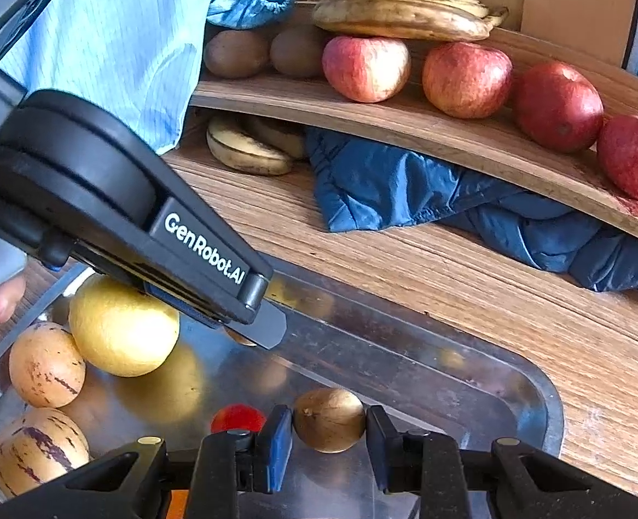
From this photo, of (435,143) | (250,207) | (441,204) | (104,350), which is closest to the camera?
(104,350)

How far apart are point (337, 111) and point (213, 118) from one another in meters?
0.15

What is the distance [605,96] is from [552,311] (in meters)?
0.18

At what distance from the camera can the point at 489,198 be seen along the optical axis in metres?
0.26

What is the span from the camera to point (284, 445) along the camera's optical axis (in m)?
0.11

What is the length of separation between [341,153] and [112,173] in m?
0.24

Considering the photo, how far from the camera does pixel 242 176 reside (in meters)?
0.35

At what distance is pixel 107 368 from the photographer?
0.597 feet

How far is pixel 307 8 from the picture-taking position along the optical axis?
34.0 cm

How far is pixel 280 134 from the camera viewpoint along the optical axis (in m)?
0.35

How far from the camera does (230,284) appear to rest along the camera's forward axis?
0.369 feet

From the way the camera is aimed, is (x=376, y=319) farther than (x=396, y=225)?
No

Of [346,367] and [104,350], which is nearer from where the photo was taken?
[104,350]

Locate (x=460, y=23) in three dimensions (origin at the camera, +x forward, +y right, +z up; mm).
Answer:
(234, 93, 165)

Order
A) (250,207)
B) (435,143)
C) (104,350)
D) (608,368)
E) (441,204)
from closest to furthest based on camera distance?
(104,350) < (608,368) < (435,143) < (441,204) < (250,207)

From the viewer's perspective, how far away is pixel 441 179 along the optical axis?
0.27 metres

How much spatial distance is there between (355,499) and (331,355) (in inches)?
3.07

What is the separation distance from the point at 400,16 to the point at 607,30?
0.565ft

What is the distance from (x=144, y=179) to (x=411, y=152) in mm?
220

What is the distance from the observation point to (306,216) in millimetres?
305

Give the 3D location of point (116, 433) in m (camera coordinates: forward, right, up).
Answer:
(0.177, -0.105, -0.085)

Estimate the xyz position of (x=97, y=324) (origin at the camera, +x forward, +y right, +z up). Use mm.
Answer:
(175, -107, -28)

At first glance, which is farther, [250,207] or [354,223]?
[250,207]
